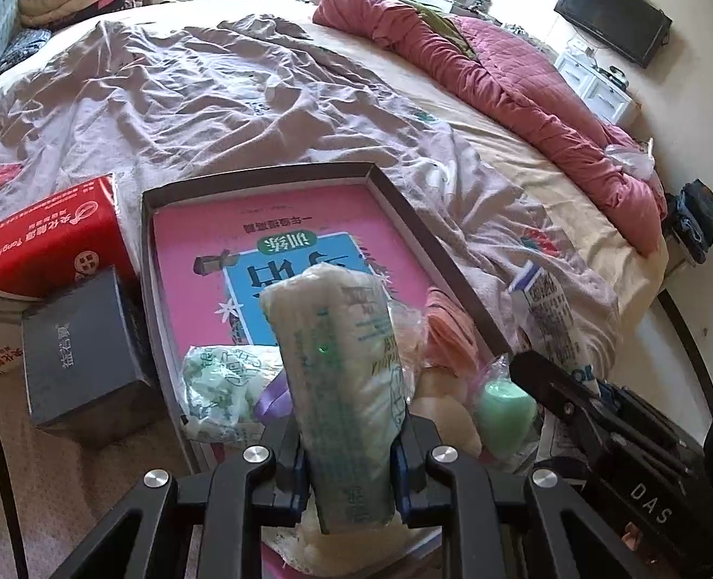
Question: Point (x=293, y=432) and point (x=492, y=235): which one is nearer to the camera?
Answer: point (x=293, y=432)

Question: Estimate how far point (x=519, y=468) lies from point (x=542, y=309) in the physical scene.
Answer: 13.1 cm

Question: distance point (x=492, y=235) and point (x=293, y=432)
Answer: 34.6 cm

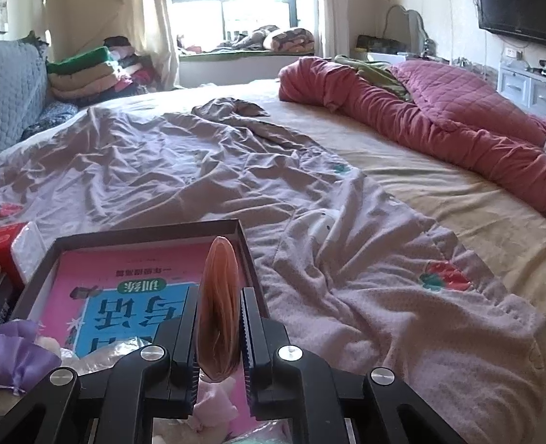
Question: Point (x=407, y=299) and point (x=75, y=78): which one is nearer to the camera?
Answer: point (x=407, y=299)

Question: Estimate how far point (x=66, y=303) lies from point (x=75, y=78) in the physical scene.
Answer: 185.6 cm

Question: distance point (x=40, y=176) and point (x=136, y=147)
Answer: 24.9 cm

